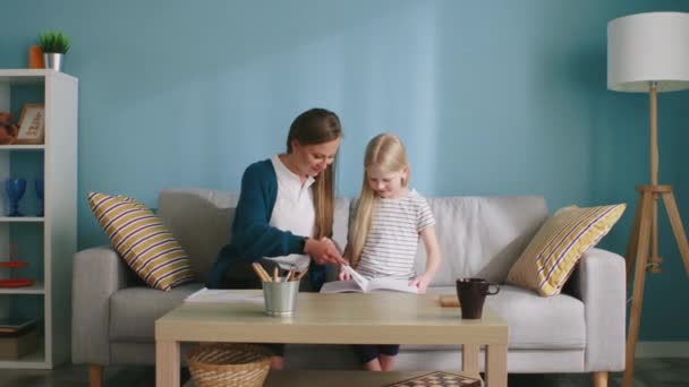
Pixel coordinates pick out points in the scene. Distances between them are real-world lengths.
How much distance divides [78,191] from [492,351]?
7.90 feet

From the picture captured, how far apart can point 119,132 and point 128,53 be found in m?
0.38

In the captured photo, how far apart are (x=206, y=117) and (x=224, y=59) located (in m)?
0.28

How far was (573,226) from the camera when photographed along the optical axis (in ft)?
8.79

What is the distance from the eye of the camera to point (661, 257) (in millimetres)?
3408

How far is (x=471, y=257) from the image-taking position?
10.1ft

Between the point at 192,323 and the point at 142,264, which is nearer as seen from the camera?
the point at 192,323

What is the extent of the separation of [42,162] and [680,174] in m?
3.01

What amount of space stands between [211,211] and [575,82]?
177cm

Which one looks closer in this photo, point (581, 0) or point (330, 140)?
point (330, 140)

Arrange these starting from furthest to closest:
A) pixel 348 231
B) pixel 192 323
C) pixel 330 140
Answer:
pixel 348 231 → pixel 330 140 → pixel 192 323

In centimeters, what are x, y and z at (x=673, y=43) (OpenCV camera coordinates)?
(132, -60, 294)

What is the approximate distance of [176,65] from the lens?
11.3 feet

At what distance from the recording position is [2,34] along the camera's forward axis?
3.47 m

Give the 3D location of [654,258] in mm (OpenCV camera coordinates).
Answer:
(1300, 273, 3082)

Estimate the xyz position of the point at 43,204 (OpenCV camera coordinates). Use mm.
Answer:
(-1333, 48, 3254)

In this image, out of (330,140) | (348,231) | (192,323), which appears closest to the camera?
(192,323)

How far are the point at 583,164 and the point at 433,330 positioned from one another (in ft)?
6.60

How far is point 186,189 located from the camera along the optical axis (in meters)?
3.20

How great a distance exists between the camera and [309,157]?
7.98 feet

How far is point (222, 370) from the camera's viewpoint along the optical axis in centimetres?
179

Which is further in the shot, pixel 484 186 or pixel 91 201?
pixel 484 186

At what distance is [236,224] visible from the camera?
100.0 inches
